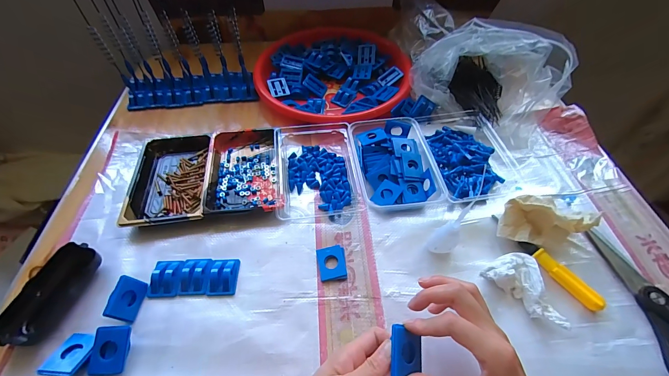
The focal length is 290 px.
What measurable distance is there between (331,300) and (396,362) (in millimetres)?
109

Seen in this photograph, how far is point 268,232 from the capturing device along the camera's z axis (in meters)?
0.400

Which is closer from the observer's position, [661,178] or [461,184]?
[461,184]

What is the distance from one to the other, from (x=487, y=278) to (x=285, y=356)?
0.250 metres

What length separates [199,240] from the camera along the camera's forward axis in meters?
0.391

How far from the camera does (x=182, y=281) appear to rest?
0.351m

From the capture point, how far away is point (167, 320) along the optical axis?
335mm

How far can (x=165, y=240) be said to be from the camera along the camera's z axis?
1.289 feet

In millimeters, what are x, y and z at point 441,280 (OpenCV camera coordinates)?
(104, 90, 285)

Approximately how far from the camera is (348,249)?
38.3cm

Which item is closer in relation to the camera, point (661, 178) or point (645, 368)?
point (645, 368)

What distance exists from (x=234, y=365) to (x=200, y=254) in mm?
141

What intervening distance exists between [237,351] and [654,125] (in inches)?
60.94

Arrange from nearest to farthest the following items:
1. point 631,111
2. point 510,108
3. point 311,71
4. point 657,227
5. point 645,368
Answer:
point 645,368, point 657,227, point 510,108, point 311,71, point 631,111

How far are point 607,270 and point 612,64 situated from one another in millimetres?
1090

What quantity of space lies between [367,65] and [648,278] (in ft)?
1.760

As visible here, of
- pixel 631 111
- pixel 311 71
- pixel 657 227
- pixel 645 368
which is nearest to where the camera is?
pixel 645 368

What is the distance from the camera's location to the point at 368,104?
52.2 centimetres

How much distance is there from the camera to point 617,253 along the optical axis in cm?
37.3

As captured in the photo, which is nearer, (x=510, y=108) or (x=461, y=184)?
(x=461, y=184)

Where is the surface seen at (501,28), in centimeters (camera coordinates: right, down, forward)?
(28.9, -27.5, 50.8)

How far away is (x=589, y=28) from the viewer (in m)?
1.012

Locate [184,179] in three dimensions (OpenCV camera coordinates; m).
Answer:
(-0.229, -0.014, 0.450)
